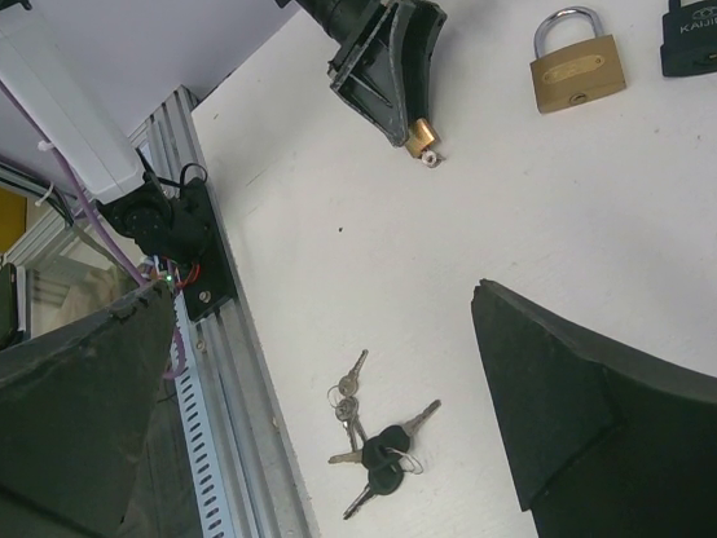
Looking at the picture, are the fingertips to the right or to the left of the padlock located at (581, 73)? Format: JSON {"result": "left"}
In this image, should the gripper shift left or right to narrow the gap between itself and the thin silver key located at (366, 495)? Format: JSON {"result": "right"}
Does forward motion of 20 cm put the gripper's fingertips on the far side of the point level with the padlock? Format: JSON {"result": false}
